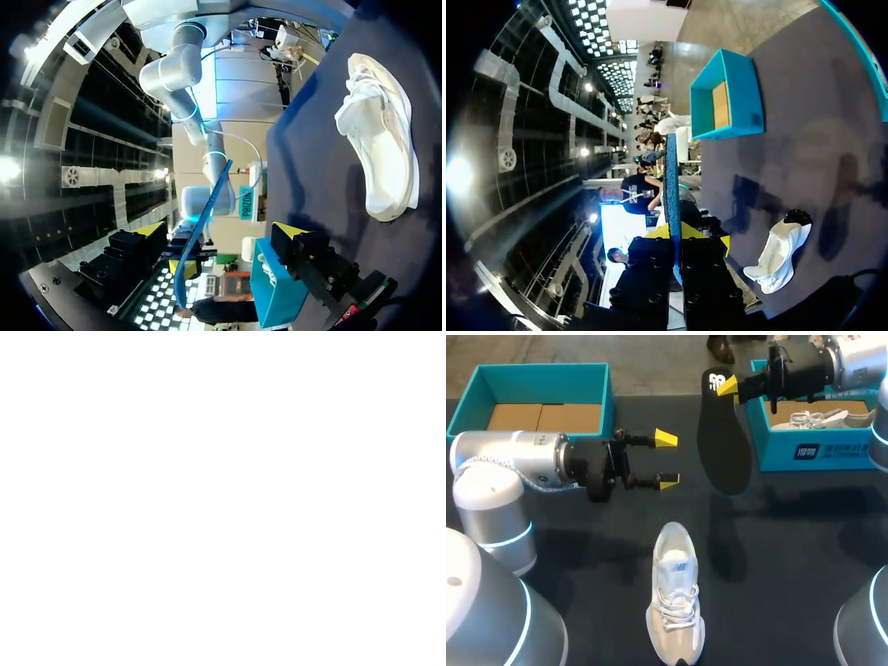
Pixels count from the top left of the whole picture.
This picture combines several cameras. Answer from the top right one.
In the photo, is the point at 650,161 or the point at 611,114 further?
the point at 611,114

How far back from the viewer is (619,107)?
6963 mm

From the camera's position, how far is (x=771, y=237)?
0.291 metres

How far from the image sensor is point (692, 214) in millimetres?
325

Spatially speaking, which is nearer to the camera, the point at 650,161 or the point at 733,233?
the point at 733,233

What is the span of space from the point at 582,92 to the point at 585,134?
2.085 metres

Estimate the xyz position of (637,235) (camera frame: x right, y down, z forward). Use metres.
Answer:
(-0.557, 0.914, 1.839)

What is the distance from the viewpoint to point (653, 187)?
5.354 ft

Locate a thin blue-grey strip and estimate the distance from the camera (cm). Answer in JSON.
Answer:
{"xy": [672, 187], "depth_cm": 8.9}

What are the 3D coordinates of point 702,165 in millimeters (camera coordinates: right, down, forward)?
(175, -30, 976)

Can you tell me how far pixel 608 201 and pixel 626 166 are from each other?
219.56 inches

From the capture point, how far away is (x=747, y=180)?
20.63 inches

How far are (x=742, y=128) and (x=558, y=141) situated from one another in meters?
5.968

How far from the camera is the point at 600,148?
6724 millimetres

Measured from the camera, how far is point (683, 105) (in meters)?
3.735

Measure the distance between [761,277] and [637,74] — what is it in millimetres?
7967

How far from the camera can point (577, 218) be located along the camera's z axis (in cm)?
489.3
